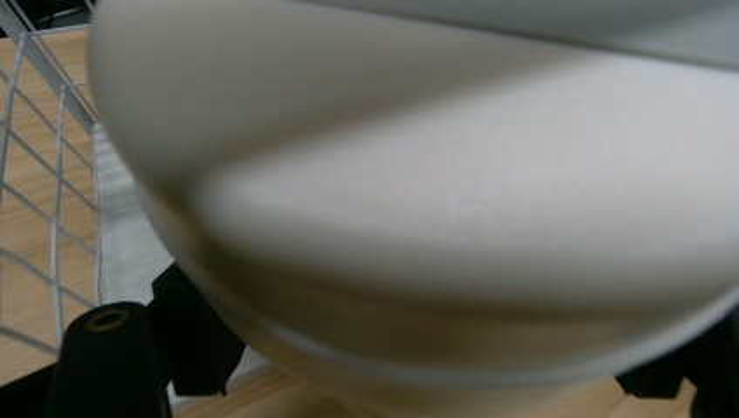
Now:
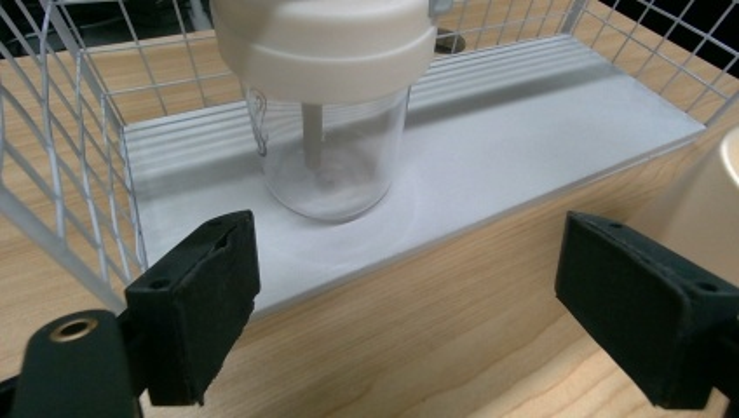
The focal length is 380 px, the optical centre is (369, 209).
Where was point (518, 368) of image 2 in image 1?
out of view
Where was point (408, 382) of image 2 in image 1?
out of view
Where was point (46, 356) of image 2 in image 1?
on the gripper
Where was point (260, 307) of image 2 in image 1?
[241, 371]
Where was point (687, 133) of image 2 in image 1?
out of view
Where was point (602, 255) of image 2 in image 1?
on the gripper
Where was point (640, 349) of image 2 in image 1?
on the gripper
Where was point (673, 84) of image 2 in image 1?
out of view
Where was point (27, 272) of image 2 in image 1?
out of view
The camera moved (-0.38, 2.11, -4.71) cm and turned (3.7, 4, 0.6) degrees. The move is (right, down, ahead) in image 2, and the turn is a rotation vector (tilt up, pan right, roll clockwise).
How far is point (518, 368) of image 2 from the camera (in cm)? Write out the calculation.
Match in image 1: out of view, so can't triangulate
Estimated depth ≈ 18.2 cm
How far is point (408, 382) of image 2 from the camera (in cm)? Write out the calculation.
Match in image 1: out of view, so can't triangulate
Estimated depth ≈ 17.3 cm
